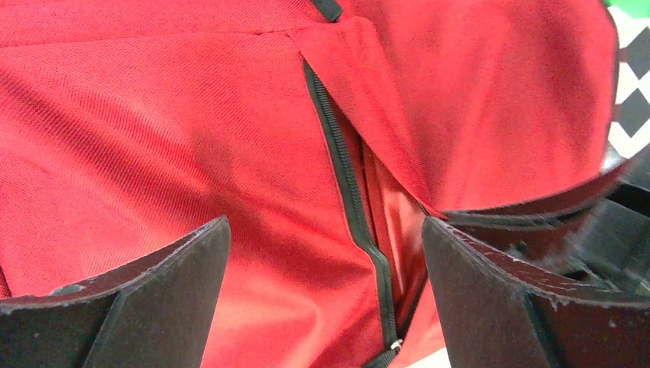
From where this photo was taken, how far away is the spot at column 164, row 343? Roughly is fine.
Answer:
9 cm
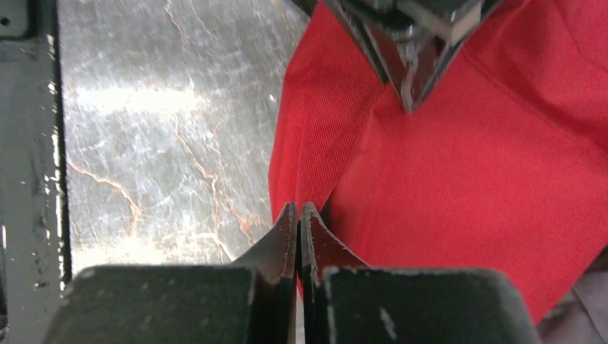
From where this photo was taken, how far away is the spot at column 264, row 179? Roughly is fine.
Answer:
26 cm
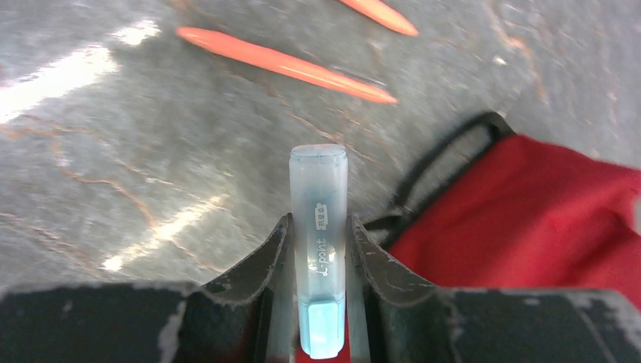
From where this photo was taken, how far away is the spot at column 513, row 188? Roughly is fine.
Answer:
24 cm
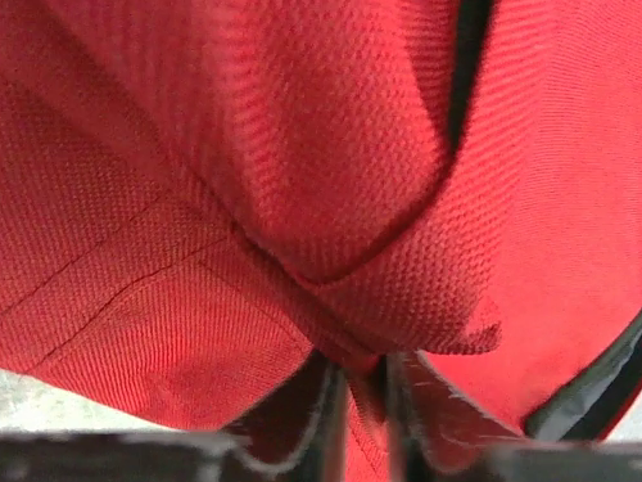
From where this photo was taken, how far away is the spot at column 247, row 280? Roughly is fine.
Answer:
17 cm
